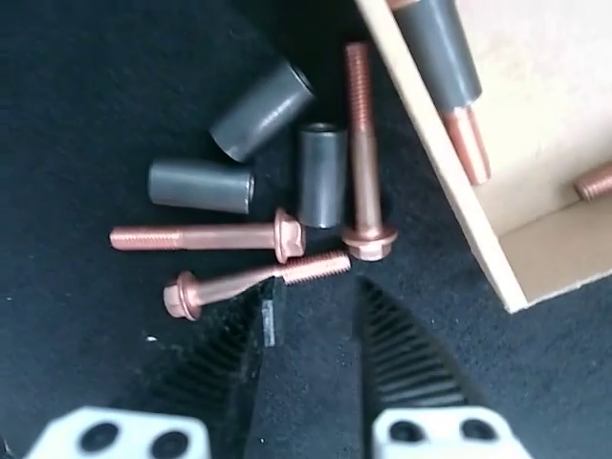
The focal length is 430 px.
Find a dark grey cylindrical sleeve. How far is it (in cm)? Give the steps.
Position in the image: (196, 184)
Endpoints: (148, 178), (254, 190)
Span in pixels = √((254 - 148)² + (190 - 178)²) = 107 px
True span ≈ 3.7 cm
Depth = focal length × true span / span in pixels = 430 × 3.7 / 107 = 14.9 cm
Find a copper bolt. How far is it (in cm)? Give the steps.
Position in the image: (187, 294)
Endpoints: (165, 303), (316, 255)
Span in pixels = √((316 - 165)² + (303 - 255)²) = 158 px
True span ≈ 6.6 cm
Depth = focal length × true span / span in pixels = 430 × 6.6 / 158 = 18.0 cm
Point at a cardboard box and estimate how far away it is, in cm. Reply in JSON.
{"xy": [540, 243], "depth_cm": 16.6}
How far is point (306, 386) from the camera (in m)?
0.220
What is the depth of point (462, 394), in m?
0.085
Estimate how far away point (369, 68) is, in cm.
14.8
